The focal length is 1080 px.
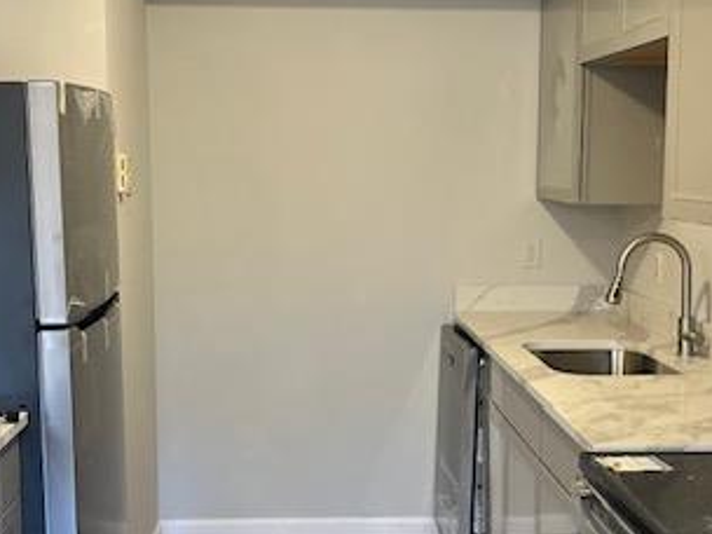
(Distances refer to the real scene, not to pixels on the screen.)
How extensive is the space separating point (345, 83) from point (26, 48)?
139 centimetres

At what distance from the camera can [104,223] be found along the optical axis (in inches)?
110

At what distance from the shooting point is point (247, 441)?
4.20m

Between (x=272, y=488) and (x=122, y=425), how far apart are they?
1324 mm

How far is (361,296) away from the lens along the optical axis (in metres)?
4.19

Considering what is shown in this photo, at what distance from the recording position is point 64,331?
7.97 ft

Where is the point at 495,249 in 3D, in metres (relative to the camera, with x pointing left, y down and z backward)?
(-0.54, -0.07, -4.20)

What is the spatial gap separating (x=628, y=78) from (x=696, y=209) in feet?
3.76

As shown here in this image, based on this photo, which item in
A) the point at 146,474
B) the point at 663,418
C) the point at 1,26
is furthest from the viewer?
the point at 146,474

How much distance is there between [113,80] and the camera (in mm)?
3199

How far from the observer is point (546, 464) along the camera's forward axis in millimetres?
2616

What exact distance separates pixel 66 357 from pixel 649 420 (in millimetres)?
1304

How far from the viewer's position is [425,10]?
4.10 m

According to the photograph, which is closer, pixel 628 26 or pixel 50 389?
pixel 50 389

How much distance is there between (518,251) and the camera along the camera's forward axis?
420 cm

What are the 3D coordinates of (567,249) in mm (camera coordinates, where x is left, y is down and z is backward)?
(-822, -66, -4198)

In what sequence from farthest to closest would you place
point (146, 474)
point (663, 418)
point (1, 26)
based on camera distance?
point (146, 474) → point (1, 26) → point (663, 418)

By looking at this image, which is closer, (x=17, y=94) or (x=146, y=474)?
(x=17, y=94)

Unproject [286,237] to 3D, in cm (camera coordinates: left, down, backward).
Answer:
(27, -11, -415)

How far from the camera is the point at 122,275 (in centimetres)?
341

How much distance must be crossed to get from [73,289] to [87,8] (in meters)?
0.96

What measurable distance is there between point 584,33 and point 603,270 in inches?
41.5

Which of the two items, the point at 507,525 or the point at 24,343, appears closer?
the point at 24,343
